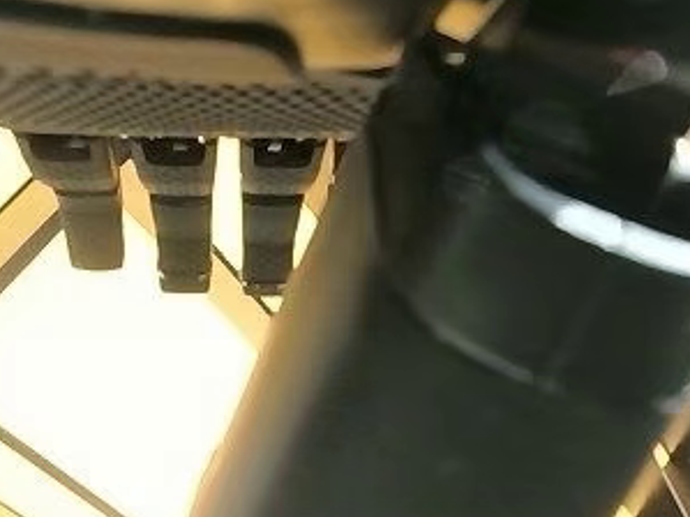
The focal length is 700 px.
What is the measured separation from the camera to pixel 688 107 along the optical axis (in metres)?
0.054

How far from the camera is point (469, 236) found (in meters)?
0.051

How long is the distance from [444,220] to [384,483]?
2.3cm

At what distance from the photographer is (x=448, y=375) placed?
5.4 cm

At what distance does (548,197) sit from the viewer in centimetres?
5.0

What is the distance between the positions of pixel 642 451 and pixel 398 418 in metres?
0.019

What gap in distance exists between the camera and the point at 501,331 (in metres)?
0.052

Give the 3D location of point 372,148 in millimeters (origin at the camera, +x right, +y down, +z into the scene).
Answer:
(2, -8, 56)

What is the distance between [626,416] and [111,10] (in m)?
0.049

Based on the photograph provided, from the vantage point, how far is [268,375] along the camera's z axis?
0.208 feet

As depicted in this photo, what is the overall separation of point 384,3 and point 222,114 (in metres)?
0.027

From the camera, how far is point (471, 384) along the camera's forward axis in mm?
54

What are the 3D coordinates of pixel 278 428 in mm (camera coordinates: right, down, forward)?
(-6, 15, 61)

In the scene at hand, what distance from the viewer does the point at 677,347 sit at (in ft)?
0.175

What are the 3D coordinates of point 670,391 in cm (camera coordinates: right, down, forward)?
(2.4, 1.0, 5.5)

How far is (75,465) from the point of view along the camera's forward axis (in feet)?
1.986
